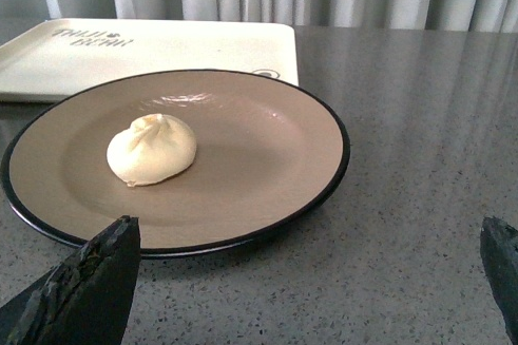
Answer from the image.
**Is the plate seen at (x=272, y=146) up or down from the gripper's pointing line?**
down

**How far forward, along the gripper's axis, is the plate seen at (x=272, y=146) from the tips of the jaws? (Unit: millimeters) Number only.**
200

